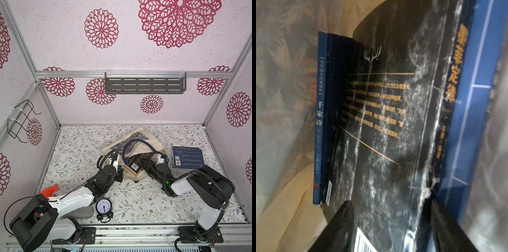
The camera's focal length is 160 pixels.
The scene depth at the thin navy book at column 320, row 127 is seventeen centimetres.
With the gripper as reference, the thin navy book at column 320, row 127 sits to the left.
